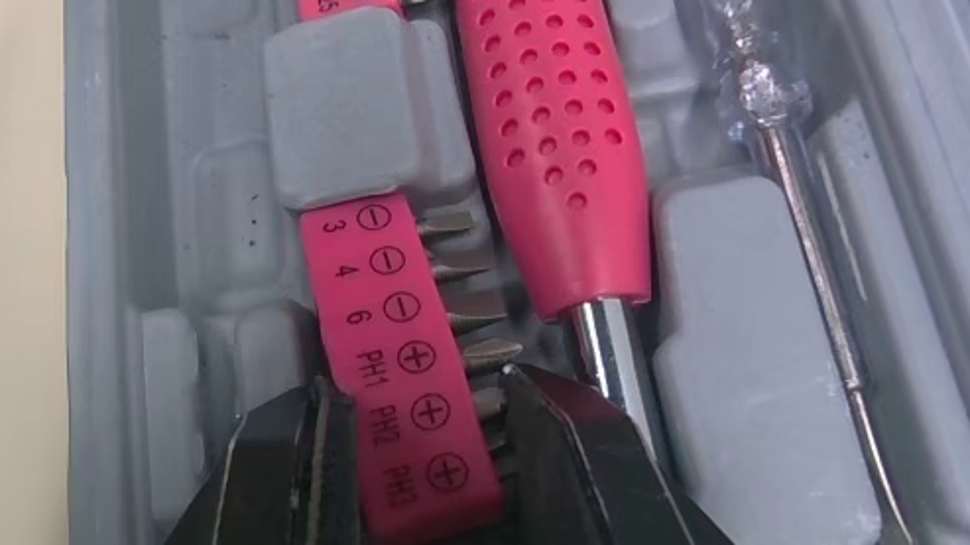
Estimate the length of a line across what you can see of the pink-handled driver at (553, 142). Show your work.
Actual span ≈ 2.1 cm
Endpoints: (483, 156), (634, 128)
Apparent span = √((634 − 483)² + (156 − 128)²) = 154 px
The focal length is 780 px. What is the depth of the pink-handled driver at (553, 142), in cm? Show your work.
Distance from the camera = focal length × actual span ÷ apparent span = 780 × 2.1 ÷ 154 = 10.6 cm
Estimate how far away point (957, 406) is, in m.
0.087
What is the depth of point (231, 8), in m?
0.139
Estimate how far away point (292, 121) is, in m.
0.114
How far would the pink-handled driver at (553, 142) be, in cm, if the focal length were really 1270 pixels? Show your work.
Distance from the camera = focal length × actual span ÷ apparent span = 1270 × 2.1 ÷ 154 = 17.3 cm
